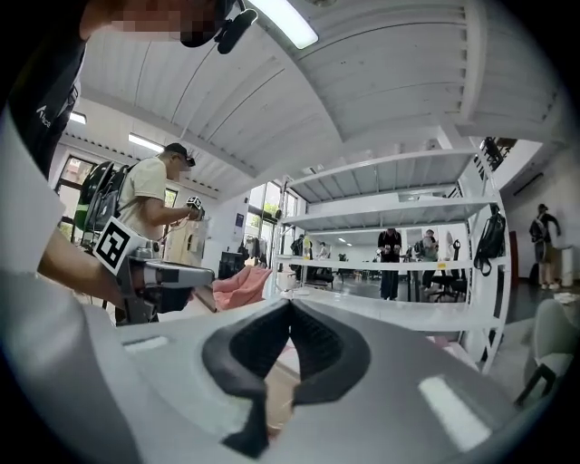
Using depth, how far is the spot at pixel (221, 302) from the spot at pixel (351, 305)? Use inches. About 60.2 inches, straight-line.
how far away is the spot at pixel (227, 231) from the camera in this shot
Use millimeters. I'd say 4503 millimeters.
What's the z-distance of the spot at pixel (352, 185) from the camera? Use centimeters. 148.1 centimeters, roughly.
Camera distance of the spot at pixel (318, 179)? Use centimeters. About 144.4 centimeters.
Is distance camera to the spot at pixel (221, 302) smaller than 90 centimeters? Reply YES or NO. NO
